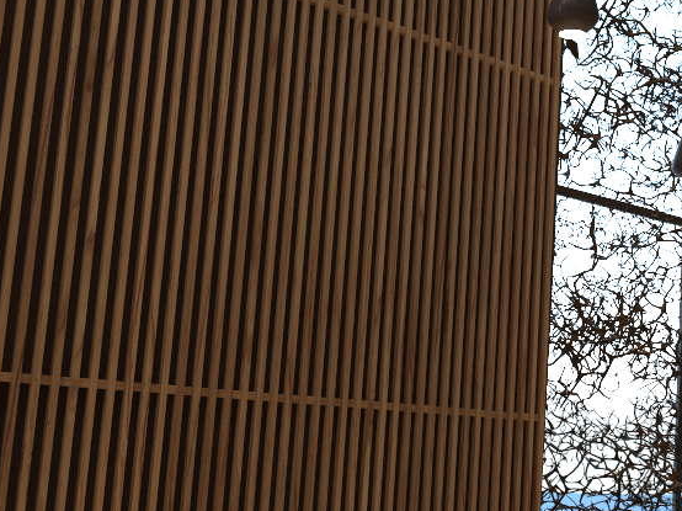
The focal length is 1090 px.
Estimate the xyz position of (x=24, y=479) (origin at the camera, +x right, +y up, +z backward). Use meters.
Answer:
(-1.23, -0.87, -4.30)

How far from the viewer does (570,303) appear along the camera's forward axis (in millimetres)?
6390

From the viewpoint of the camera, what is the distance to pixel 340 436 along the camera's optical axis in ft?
17.0

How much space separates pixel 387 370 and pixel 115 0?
7.02 feet

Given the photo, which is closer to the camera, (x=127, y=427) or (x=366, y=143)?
(x=127, y=427)

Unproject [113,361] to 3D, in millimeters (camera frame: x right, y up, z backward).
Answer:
(-933, -436, -4553)

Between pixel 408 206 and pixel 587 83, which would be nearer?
pixel 408 206

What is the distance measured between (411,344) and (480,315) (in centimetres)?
51

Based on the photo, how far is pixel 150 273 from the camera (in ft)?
15.5

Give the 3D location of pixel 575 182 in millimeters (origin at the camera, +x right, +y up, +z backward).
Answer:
(1511, 468, -6960)

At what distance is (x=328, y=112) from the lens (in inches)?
208

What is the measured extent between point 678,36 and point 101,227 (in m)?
4.84

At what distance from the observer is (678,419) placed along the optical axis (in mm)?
7306

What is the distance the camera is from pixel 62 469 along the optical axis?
14.4ft

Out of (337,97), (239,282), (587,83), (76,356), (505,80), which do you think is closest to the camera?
(76,356)

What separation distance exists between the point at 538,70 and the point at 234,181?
2.14 m

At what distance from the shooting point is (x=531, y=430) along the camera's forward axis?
5908 millimetres

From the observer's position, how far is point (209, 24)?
4997 millimetres

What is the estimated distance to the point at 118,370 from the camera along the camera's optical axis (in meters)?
4.62

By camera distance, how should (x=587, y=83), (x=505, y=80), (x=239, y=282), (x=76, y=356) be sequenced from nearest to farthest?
(x=76, y=356)
(x=239, y=282)
(x=505, y=80)
(x=587, y=83)

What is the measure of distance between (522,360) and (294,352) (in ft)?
4.84

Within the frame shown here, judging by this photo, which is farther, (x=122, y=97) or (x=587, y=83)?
(x=587, y=83)

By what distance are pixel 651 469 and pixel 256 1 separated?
3.67 metres
